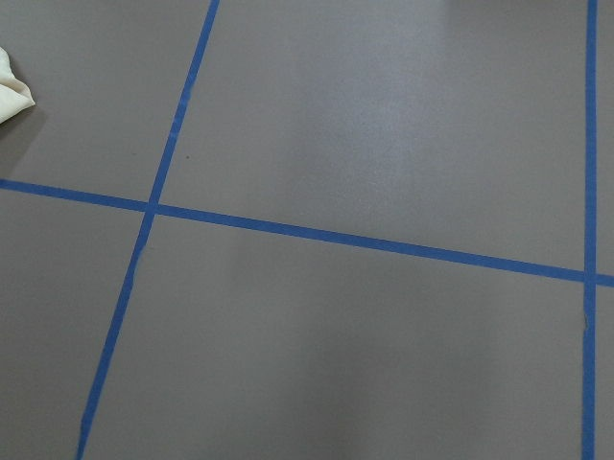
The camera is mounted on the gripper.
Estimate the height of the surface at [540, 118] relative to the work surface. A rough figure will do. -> 0 mm
